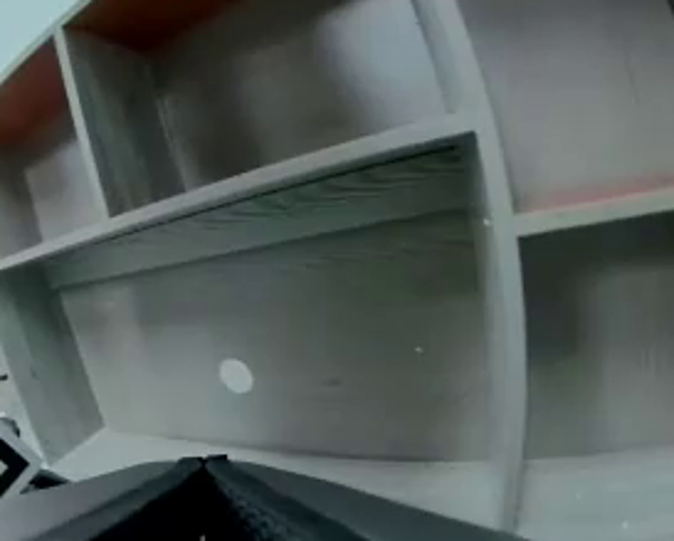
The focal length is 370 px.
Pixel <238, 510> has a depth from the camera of 83 mm.
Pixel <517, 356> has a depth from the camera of 250 mm.
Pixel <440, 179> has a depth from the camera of 348 mm.
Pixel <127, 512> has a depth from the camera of 63 mm.
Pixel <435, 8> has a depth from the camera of 218 mm.
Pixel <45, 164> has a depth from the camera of 448 mm.
